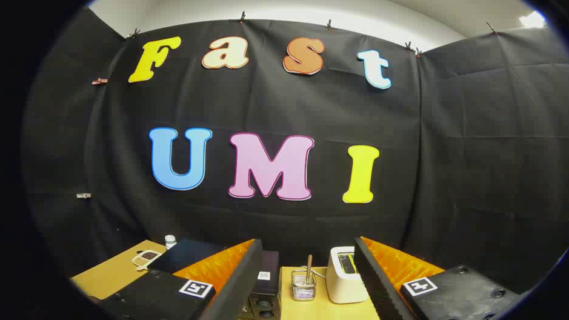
Query: how far is the white pop-up toaster at (343, 279) from the spot at (408, 197) in real life
Result: That's roughly 24.7 in.
Query: Estimate, in the real 3D scene, the distance from the spot at (213, 205) to the spot at (196, 266).
Result: roughly 29.9 in
Query: Can you tell how far the white pop-up toaster at (343, 279) is from the camera?
Result: That's 17.5 in.
Query: If I'm looking through this camera, how far away is the spot at (434, 156)?
Result: 29.7 in.
